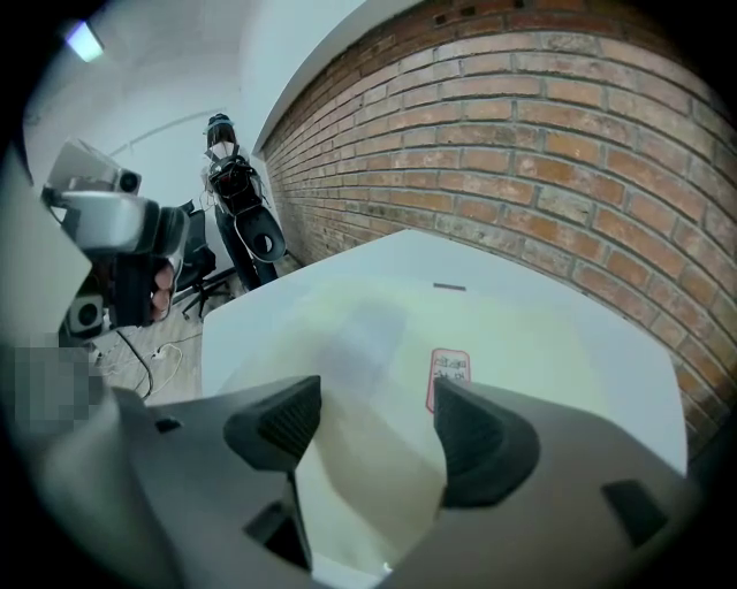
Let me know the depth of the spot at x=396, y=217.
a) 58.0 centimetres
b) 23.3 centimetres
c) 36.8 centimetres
a)
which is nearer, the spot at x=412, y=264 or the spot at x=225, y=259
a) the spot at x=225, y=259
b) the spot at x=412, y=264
b)
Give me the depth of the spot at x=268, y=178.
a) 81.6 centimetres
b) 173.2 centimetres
b)
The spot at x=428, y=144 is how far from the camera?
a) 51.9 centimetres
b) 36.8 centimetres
b)
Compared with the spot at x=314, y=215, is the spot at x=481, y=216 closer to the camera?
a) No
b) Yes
b)
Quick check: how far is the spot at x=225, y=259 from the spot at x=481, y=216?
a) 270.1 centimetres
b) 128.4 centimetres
a)
